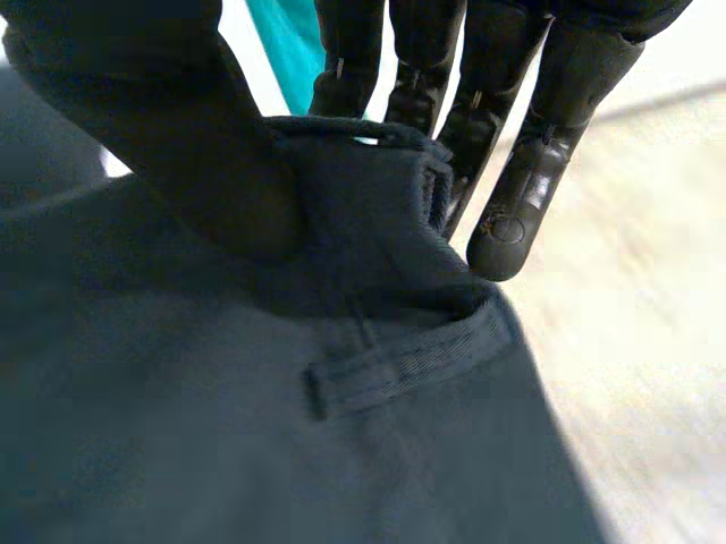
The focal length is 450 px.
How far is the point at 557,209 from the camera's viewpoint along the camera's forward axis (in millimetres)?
714

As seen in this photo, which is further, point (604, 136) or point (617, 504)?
point (604, 136)

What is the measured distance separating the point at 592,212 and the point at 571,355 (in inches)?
9.47

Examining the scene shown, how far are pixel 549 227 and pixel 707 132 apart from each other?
0.943 ft

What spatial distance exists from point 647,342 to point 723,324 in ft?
0.286

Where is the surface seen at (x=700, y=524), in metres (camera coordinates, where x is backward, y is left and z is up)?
(-0.454, -0.349, -0.262)

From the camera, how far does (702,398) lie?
51.0cm

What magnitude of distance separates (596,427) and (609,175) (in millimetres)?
406

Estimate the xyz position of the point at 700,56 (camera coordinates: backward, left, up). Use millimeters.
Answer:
(-768, -592, 368)

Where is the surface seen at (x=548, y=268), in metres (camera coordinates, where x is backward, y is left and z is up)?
(-0.666, -0.283, 0.000)

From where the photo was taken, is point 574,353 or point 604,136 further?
point 604,136

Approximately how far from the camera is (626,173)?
0.703m

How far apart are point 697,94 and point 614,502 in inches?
26.19

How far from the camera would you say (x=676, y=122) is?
723 millimetres

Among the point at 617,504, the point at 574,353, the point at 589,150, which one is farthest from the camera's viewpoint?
the point at 589,150

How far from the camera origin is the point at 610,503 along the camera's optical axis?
0.489m

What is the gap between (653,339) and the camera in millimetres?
561

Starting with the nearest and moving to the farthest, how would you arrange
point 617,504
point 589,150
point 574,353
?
point 617,504 → point 574,353 → point 589,150

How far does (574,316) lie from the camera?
61.3cm

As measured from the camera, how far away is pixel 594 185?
0.714 metres

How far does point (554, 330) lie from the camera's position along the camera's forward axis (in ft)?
2.008

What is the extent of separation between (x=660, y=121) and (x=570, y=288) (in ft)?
1.157

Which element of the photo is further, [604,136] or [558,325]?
[604,136]
